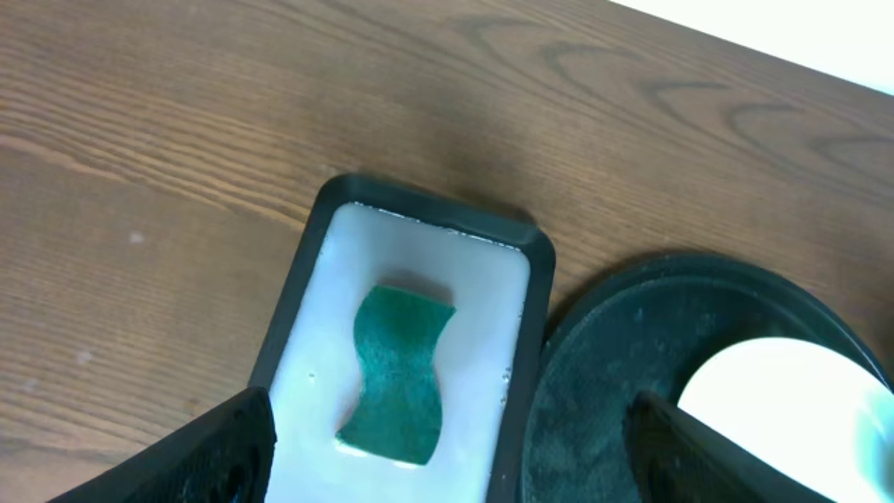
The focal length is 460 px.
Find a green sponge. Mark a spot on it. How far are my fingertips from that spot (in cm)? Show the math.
Where the fingertips would meet: at (445, 412), depth ≈ 9.5 cm
Green sponge: at (393, 428), depth ≈ 30.6 cm
Forward = object depth - fingertip depth = 30.6 - 9.5 = 21.1 cm
Right of the fingertips ≈ -3.7 cm
Down from the fingertips ≈ 8.5 cm
Total distance = sqrt(forward^2 + right^2 + down^2) = sqrt(21.1^2 + (-3.7)^2 + 8.5^2) = 23.0 cm
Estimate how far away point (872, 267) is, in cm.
44.2
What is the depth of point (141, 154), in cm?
36.5
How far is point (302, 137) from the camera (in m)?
0.391
